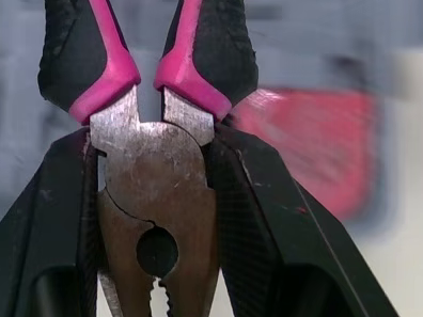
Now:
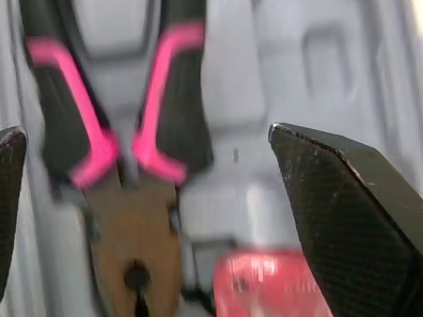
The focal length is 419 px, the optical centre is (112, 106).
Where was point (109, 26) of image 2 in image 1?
out of view
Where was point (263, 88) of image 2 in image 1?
out of view
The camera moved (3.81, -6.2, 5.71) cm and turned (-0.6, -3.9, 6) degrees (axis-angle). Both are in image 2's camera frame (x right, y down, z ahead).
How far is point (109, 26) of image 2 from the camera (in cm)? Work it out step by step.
In image 1: out of view, so can't triangulate
Depth by eye ≈ 13.6 cm
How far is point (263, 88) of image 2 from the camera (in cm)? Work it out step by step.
In image 1: out of view, so can't triangulate
Depth by eye ≈ 12.8 cm
